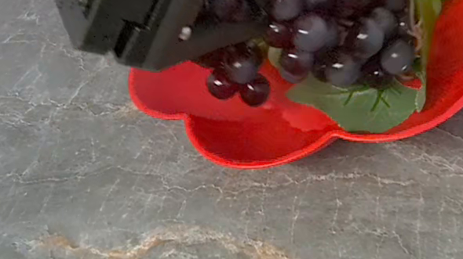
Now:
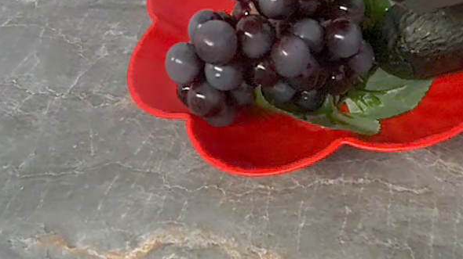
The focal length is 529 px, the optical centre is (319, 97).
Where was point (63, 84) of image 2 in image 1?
[65, 95]
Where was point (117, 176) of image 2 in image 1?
[118, 179]
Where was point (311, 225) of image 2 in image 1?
[305, 218]
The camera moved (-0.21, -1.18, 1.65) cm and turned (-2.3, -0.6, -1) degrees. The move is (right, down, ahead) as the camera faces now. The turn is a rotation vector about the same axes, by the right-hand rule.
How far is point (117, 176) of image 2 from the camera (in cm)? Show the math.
Same point in image 1: (118, 179)
Lens distortion: small
Corrected for the turn = (118, 179) rotated by (2.3, 0.6, 1) degrees = (124, 154)
Disparity in y = 154 - 176 = -22 px
Pixels from centre = 154 - 97 = 57 px
Depth = (focal length * move down - pixels from centre * move ahead) / disparity = (529 * (-1.18) - 57 * 1.65) / (-22) = (-624.22 - 94.05) / (-22) = -718.27 / (-22) = 32.6 cm
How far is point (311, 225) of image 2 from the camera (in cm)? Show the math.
Same point in image 1: (305, 218)
Lens distortion: small, but non-square pixels can throw off triangulation
Depth ~ 27.0 cm
